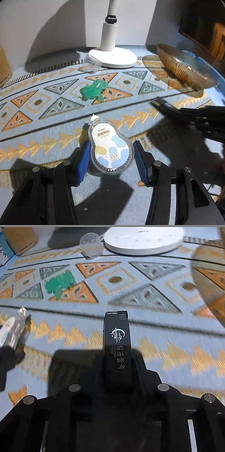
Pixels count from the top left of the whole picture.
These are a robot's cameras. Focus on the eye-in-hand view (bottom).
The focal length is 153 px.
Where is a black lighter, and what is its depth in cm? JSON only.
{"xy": [116, 341], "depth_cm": 13.2}
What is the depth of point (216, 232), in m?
0.241
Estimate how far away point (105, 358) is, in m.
0.120
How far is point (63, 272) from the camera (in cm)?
25.3
